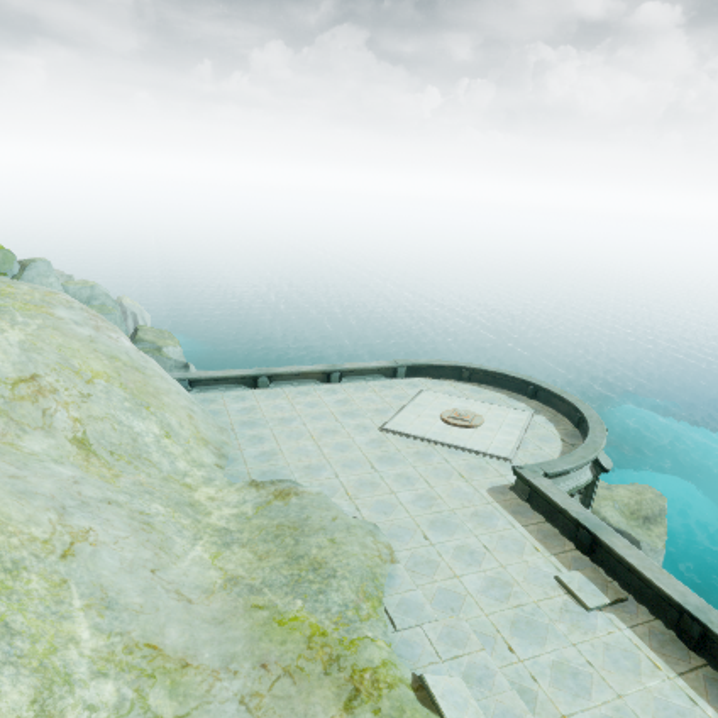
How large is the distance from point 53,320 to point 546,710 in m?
19.6

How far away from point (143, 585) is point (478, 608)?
8.05 metres

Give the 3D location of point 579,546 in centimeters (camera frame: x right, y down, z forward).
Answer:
(663, 568, 1549)

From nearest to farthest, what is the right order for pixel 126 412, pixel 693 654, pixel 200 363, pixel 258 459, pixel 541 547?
pixel 693 654
pixel 541 547
pixel 126 412
pixel 258 459
pixel 200 363

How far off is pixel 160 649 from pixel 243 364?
69785 mm

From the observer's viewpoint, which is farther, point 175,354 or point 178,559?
point 175,354

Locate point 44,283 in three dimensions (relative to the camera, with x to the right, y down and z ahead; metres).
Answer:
(-14.88, -3.36, 26.89)

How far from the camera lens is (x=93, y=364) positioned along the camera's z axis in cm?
1889

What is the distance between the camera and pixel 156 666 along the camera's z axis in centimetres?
1006

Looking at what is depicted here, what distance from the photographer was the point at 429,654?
11529 mm

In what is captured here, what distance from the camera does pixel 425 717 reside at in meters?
9.60

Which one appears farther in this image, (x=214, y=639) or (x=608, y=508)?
(x=608, y=508)

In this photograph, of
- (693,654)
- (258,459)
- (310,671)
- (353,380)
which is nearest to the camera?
(310,671)

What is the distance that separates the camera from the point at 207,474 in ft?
60.1

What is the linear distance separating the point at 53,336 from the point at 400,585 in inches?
562

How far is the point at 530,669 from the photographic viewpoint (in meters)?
11.3

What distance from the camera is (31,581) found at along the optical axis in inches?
412

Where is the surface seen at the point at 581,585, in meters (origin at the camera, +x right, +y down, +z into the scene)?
(6.04, 6.18, 13.90)

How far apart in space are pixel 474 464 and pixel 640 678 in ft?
32.3

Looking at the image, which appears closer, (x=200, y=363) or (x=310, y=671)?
(x=310, y=671)

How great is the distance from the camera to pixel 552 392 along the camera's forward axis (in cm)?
2630

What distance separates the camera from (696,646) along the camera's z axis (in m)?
12.0

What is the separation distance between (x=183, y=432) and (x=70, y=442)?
13.7ft
